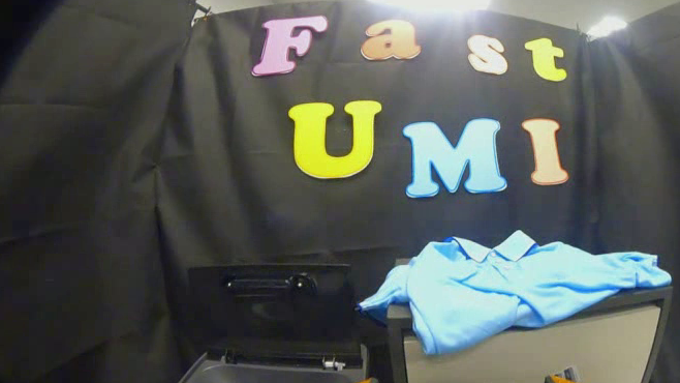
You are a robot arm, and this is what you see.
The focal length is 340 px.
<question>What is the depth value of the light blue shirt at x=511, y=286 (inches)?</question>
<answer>Roughly 12.4 inches</answer>
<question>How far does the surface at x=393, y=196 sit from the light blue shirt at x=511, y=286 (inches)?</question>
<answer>Roughly 32.8 inches</answer>
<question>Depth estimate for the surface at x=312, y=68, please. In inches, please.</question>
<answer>Roughly 48.8 inches</answer>
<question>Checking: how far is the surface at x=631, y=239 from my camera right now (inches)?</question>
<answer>Roughly 33.8 inches</answer>
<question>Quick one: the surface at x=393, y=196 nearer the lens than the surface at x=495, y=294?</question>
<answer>No</answer>
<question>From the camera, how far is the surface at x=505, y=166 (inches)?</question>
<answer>Roughly 44.0 inches</answer>
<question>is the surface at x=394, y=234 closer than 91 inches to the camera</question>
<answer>Yes</answer>
